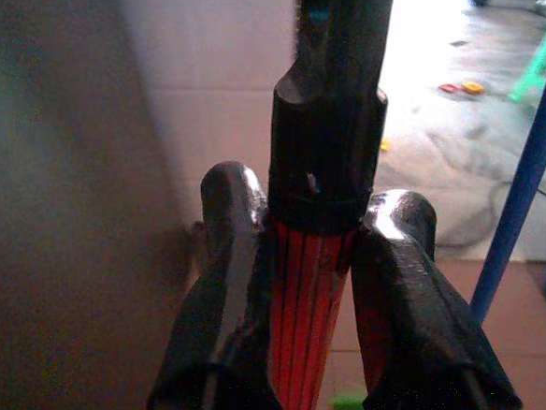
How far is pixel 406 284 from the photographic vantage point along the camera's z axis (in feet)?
0.212

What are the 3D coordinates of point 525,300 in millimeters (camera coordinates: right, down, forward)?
(603, 229, 887)

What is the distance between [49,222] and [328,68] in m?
0.431

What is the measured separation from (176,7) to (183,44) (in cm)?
5.9

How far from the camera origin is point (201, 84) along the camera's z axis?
0.710 metres

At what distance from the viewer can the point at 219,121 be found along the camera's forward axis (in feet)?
2.479

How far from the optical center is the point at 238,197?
0.092 m

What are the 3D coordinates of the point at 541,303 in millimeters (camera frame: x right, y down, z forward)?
(639, 235, 882)

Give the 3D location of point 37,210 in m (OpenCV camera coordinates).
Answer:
(-0.241, 0.005, 0.393)

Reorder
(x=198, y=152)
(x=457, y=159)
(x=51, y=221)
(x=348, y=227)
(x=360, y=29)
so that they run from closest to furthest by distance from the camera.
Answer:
(x=360, y=29)
(x=348, y=227)
(x=51, y=221)
(x=198, y=152)
(x=457, y=159)

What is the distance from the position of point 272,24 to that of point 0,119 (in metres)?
0.441

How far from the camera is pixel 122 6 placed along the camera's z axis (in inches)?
22.81

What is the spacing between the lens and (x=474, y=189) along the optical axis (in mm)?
1154

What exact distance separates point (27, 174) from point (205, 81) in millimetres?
400

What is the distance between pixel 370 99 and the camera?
0.066 metres

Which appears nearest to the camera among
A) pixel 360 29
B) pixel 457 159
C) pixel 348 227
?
pixel 360 29

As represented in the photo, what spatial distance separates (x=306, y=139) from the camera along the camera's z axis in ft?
0.229

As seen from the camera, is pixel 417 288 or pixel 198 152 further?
pixel 198 152

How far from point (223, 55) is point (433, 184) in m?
0.801

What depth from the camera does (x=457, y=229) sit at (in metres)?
1.036

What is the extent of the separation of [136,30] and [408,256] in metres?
0.688

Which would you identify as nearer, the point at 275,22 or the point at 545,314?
the point at 275,22

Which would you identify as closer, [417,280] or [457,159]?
[417,280]
